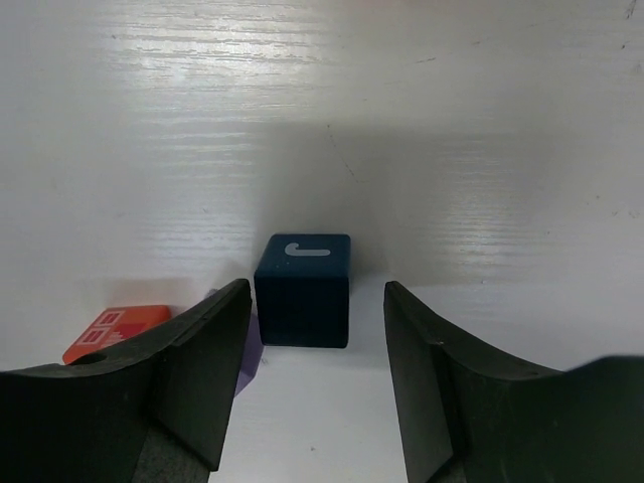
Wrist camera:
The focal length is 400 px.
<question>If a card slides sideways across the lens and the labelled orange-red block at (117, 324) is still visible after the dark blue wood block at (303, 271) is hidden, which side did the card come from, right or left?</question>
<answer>right</answer>
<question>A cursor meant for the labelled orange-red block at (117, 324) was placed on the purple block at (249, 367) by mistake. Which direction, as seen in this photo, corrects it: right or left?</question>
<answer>left</answer>
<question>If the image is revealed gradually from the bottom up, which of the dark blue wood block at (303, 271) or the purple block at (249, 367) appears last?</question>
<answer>the dark blue wood block</answer>
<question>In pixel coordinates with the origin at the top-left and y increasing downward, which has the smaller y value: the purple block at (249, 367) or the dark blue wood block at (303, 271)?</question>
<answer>the dark blue wood block</answer>
